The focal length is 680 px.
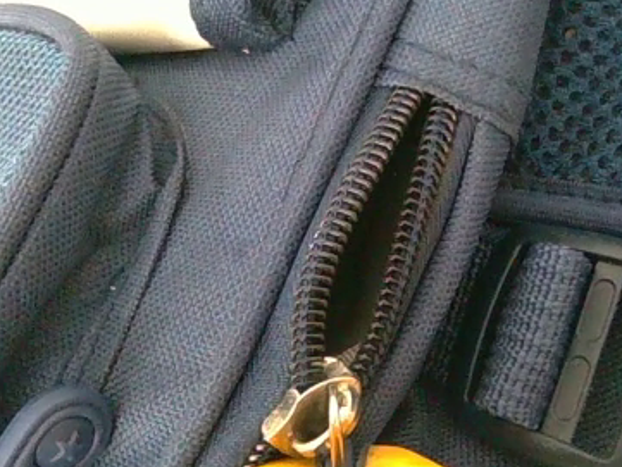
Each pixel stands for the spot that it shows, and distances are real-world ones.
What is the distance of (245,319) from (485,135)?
4.0 centimetres

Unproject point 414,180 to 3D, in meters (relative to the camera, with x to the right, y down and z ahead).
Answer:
(0.013, -0.007, 0.085)

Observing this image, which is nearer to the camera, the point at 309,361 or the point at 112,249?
the point at 309,361

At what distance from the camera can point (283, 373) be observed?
3.55 inches

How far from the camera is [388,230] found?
8.6 cm

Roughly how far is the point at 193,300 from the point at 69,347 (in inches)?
0.81

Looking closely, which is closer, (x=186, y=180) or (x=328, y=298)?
(x=328, y=298)

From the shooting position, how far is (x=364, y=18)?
8.9 cm

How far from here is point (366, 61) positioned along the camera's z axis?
88 millimetres

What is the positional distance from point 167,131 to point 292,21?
0.03 metres

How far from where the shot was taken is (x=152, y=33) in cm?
11.2

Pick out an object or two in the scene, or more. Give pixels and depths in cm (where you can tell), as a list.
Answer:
- zipper teeth (355, 190): 8.5 cm
- black strap buckle (610, 345)

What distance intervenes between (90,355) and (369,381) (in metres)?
0.04

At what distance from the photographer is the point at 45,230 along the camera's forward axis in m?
0.10

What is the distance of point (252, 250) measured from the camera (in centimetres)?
9.4

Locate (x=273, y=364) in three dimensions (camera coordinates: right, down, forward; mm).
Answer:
(-5, 18, 91)

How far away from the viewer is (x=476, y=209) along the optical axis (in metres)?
0.09
